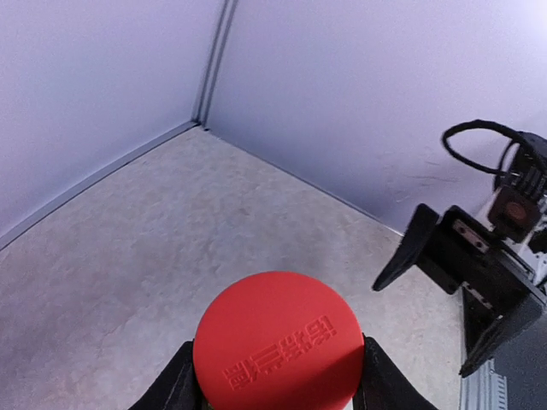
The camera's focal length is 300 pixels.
Input: Guess how far point <442, 154> is from the lens. Give it in metres.
Output: 0.581 m
Input: From where this photo was taken, how far away is point <173, 166> in metres?
Output: 0.556 m
Input: How far back from the lens is point <93, 143> in metres?
Output: 0.455 m
